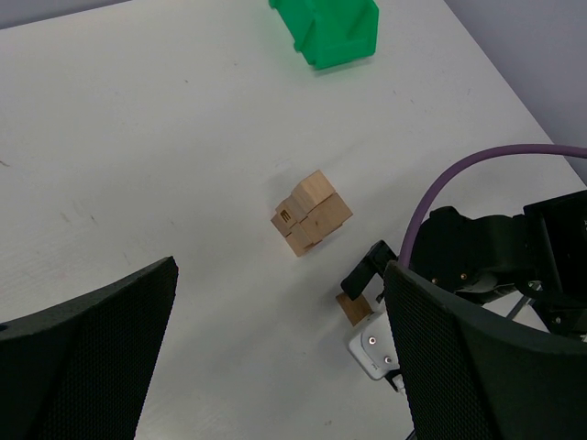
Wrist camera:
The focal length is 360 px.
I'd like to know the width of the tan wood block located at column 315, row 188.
That'd be about 1.5 in.
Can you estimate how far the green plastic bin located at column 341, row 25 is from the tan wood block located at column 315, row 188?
Best guess: 15.4 in.
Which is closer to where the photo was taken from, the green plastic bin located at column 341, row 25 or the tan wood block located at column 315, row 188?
I'd say the tan wood block.
